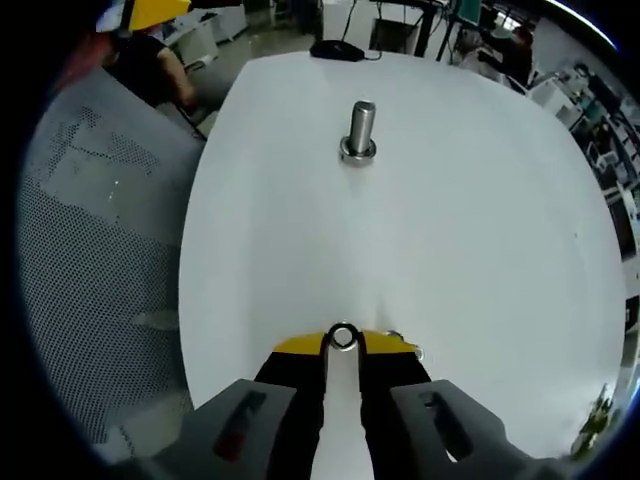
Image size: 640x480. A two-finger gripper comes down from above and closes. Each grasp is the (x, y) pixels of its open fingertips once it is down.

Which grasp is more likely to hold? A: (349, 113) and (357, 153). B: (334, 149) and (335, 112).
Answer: A

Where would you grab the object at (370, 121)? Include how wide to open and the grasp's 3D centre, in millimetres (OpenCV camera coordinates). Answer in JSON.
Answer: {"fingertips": [[331, 133], [390, 134]], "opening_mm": 55, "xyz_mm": [25, -97, 175]}

